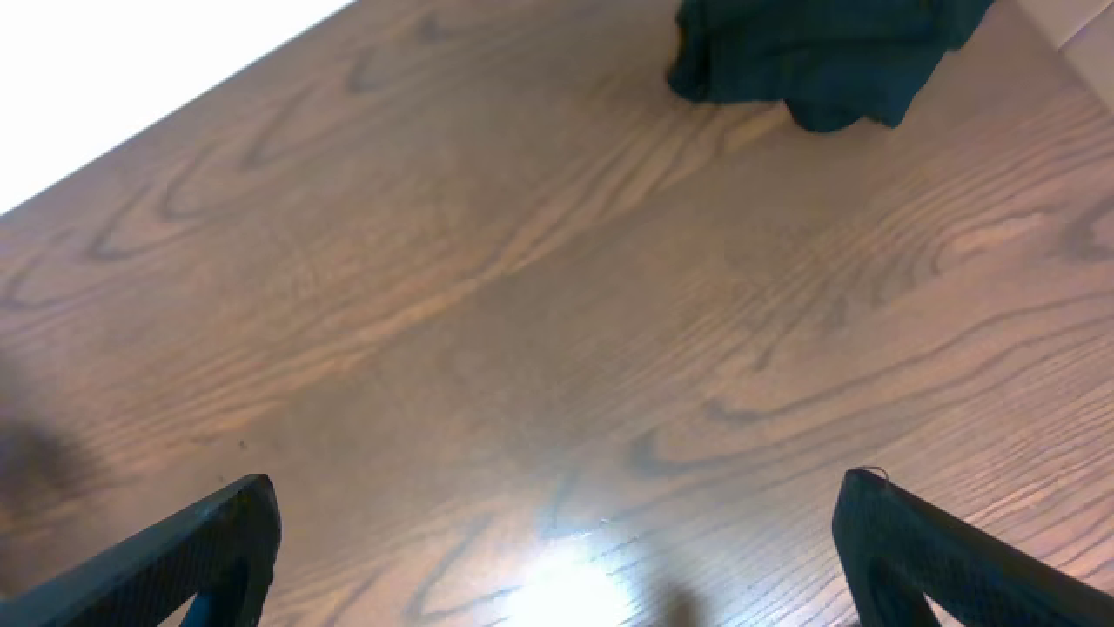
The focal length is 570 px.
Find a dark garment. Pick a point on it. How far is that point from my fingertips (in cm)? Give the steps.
Where the fingertips would meet: at (550, 518), depth ≈ 9.5 cm
Dark garment: at (841, 58), depth ≈ 44.9 cm
Forward = object depth - fingertip depth = 44.9 - 9.5 = 35.4 cm
Right of the fingertips ≈ 23.2 cm
Down from the fingertips ≈ -23.7 cm
Total distance = √(forward² + right² + down²) = √(35.4² + 23.2² + (-23.7)²) = 48.5 cm
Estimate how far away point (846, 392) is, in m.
0.46
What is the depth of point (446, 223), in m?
0.54
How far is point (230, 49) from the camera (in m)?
0.57
